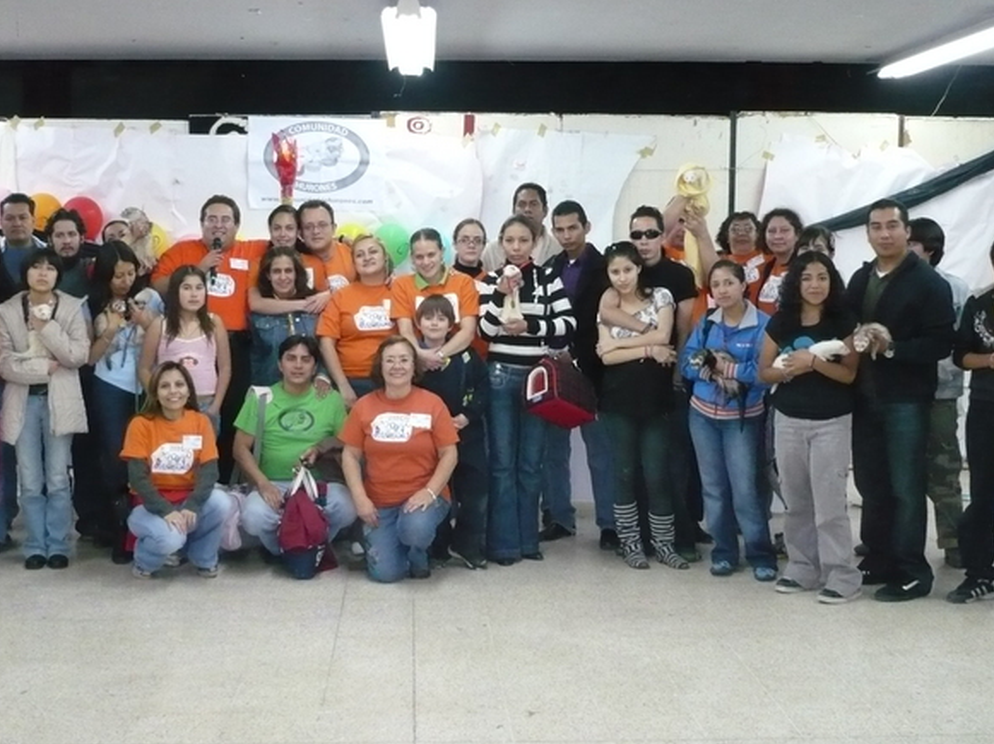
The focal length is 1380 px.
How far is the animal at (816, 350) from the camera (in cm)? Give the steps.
Edge pixels: (772, 363), (850, 350)
Physical size ≈ 33.4 cm
Apparent size = sqrt((850 - 772)^2 + (363 - 350)^2) = 79 px
Distance from the camera = focal length * physical size / apparent size = 1380 * 33.4 / 79 = 583.4 cm
